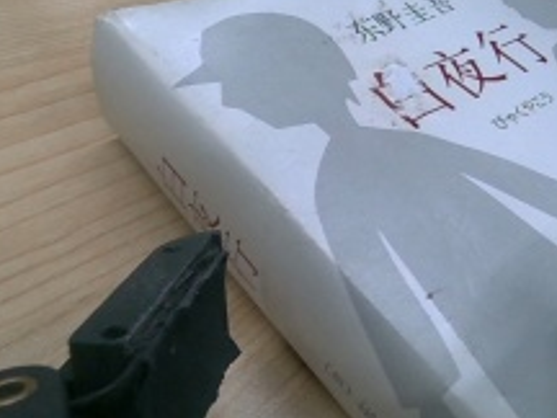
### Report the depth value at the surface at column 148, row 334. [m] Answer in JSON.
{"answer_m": 0.073}

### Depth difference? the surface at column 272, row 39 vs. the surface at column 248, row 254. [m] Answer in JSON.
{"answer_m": 0.027}

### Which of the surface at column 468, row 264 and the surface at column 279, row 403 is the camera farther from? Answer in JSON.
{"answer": "surface at column 279, row 403"}

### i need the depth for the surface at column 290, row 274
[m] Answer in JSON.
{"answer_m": 0.098}

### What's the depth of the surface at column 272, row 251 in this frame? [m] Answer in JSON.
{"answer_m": 0.100}

